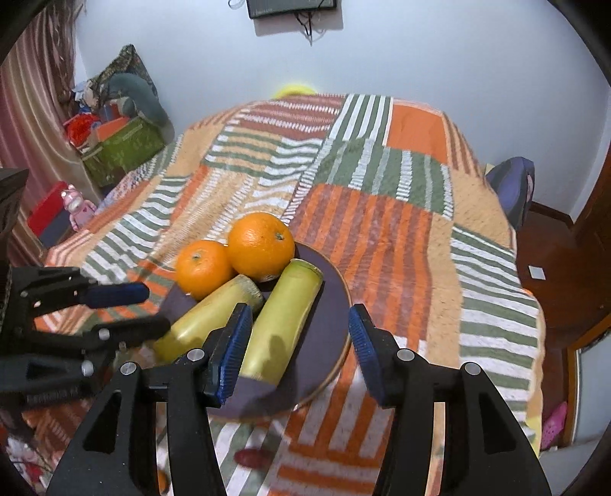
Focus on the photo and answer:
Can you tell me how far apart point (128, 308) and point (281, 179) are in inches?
11.29

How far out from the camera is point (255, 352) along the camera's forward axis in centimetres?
16.0

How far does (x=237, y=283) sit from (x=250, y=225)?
0.175 feet

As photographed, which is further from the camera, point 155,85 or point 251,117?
point 155,85

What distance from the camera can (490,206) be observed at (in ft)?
0.917

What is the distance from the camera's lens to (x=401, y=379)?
0.065 meters

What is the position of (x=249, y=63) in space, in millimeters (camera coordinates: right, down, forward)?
(-252, -968, 899)

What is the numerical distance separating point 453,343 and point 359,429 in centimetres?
10.9

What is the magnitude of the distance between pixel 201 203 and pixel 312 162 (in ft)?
0.596

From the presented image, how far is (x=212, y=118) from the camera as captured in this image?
0.433 metres

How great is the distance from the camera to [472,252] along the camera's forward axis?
251mm

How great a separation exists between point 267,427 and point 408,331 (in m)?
0.142

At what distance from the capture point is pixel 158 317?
12.9cm

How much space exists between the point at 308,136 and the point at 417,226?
0.248 meters

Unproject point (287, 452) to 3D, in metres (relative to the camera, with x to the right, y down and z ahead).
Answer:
(-0.008, 0.151, 0.131)

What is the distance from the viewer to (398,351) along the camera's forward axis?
0.256 feet

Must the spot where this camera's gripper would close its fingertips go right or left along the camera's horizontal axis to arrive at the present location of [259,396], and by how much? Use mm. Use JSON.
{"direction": "left", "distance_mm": 31}

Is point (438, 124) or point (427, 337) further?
point (438, 124)

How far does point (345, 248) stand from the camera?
0.267 metres

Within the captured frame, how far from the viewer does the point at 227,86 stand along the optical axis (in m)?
1.020

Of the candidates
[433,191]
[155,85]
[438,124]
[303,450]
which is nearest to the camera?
[303,450]

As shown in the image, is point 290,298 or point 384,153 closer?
point 290,298

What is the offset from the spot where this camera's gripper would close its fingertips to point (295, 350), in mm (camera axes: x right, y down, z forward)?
(-4, 44, 54)

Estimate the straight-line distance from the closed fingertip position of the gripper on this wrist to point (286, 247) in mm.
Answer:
97

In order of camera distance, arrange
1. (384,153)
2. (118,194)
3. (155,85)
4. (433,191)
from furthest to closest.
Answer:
(155,85), (118,194), (384,153), (433,191)

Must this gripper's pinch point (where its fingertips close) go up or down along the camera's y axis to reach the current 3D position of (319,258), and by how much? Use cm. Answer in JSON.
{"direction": "up", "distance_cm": 3.1}

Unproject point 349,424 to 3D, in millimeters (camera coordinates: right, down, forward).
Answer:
(38, 129, 140)
